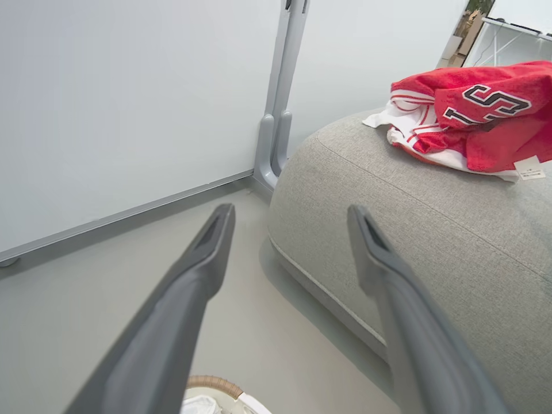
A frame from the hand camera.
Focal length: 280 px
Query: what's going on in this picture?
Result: a gripper's two grey fingers reach out over a smooth floor, beside a rounded padded piece of furniture with some bunched-up fabric on top and white panels behind.
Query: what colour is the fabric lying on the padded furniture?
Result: red and white
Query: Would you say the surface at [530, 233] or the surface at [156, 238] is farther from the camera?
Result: surface at [156, 238]
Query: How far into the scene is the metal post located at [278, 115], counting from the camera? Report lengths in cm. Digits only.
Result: 73
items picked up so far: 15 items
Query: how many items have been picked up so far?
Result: 15 items
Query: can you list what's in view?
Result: gripper fingers, padded furniture, crumpled fabric, white panels, floor, part of a round rimmed object
